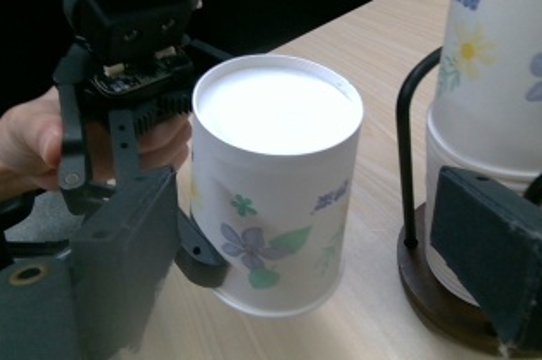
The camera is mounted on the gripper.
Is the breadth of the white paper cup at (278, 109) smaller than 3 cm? No
